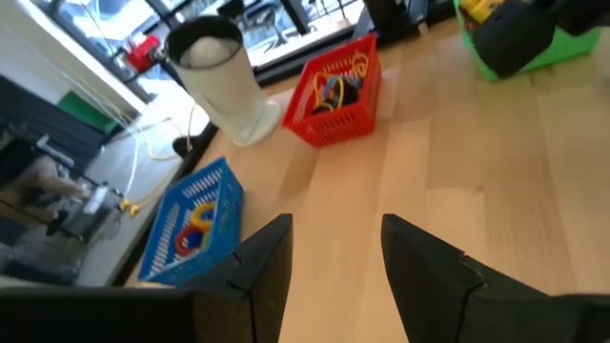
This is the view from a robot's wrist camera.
<question>Straight-line distance from the fingertips of the gripper to the green basket at (568,47): at most 610 mm?</question>
<answer>yes</answer>
<question>Tell me the move, in the camera's own directions (left/right, up/down, forward/back), that brings the red basket at (327,128) to where the green basket at (568,47) is. [mm]</question>
<answer>right: 218 mm; up: 61 mm; back: 95 mm</answer>
<question>Which way across the photo must the blue basket at (221,186) be dragged so that it reaches the red basket at (327,128)? Answer right or left.</question>
<answer>right</answer>
<question>Tell me whether the blue basket at (221,186) needs to go down or up in the image to reach the green basket at (568,47).</question>
<answer>up</answer>
<question>Suppose the gripper extends 200 mm forward. Do the fingertips end up short of the point level with the blue basket at (221,186)?</question>
<answer>yes</answer>
